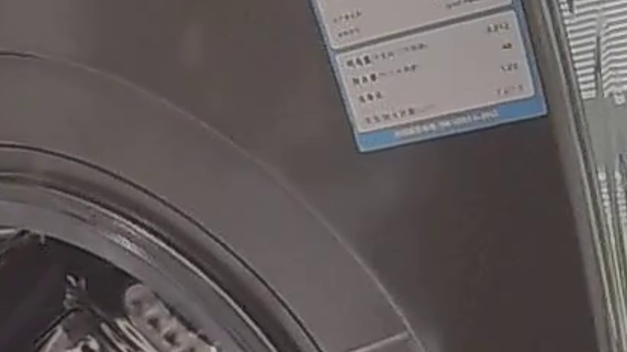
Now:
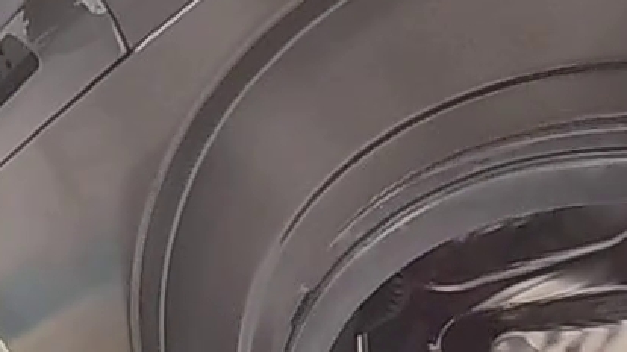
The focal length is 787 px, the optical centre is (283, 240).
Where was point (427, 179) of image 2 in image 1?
out of view
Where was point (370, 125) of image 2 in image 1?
out of view
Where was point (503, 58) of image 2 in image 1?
out of view
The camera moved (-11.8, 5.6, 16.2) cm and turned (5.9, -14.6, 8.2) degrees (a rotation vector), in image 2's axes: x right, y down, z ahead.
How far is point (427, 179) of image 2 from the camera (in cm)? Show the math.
In image 1: out of view, so can't triangulate
Depth by eye ≈ 25.2 cm
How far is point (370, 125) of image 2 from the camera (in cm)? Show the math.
In image 1: out of view, so can't triangulate
Depth by eye ≈ 25.9 cm
